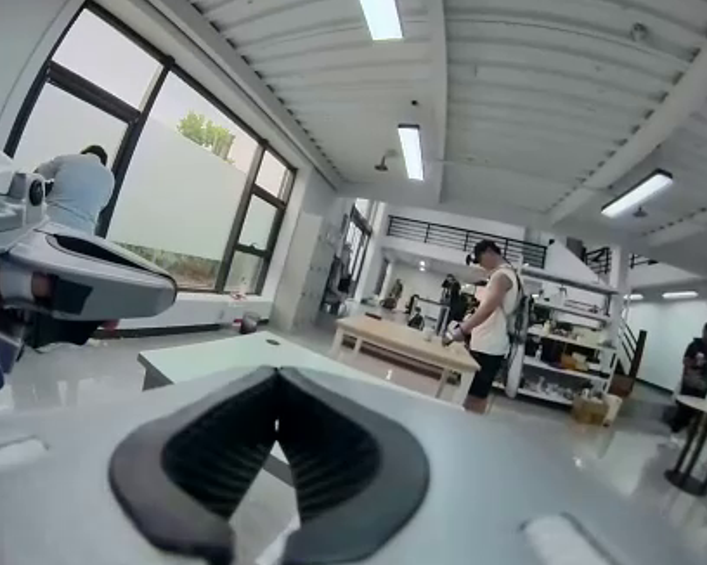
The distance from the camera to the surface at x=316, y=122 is 2.92 meters.
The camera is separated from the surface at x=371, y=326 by 2.12 meters.
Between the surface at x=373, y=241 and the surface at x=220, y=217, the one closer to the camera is the surface at x=220, y=217.
